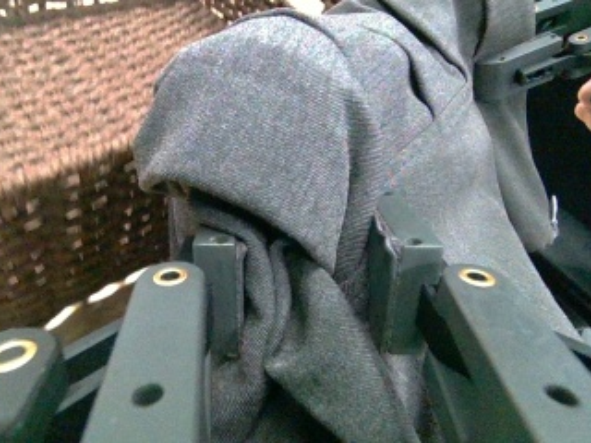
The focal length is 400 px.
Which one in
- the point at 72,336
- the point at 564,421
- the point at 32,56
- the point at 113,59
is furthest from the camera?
the point at 113,59

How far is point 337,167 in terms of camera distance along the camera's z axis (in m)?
0.092

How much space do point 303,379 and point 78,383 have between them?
4.4cm

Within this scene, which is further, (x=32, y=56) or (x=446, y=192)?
(x=32, y=56)

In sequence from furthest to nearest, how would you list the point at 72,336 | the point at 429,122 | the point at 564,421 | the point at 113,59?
the point at 113,59
the point at 72,336
the point at 429,122
the point at 564,421

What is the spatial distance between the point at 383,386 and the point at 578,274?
375mm

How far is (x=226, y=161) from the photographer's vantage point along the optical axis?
3.41 inches

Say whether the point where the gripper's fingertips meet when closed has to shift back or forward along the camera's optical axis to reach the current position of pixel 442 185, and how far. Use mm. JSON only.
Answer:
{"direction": "forward", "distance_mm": 44}

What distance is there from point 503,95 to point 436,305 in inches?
7.18

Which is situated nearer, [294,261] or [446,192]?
[294,261]

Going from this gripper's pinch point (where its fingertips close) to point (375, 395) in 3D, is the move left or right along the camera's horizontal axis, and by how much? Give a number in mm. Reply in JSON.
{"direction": "right", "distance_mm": 18}

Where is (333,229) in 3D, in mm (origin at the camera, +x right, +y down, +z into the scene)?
(8, 2, 92)

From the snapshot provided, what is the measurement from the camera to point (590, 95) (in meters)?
0.245

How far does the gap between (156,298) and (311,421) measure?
0.047m

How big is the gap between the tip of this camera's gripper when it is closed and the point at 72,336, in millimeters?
175

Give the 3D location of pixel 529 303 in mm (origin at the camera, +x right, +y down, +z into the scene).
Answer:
(41, 15, 73)

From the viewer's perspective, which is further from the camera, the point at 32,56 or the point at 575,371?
the point at 32,56

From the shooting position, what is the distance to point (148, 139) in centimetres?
9.6

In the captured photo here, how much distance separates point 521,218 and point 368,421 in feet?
0.648

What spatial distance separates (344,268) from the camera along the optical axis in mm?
97

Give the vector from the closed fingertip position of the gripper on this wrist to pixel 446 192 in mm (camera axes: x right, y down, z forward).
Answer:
(57, -6, 46)

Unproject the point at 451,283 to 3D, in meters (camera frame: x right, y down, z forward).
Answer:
(0.029, 0.012, 0.077)

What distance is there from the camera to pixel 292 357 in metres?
0.088

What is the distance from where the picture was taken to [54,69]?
12.35 inches

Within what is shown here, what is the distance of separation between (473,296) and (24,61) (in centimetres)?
36.8

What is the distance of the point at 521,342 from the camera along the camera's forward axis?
63 mm

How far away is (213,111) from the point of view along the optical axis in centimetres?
8.8
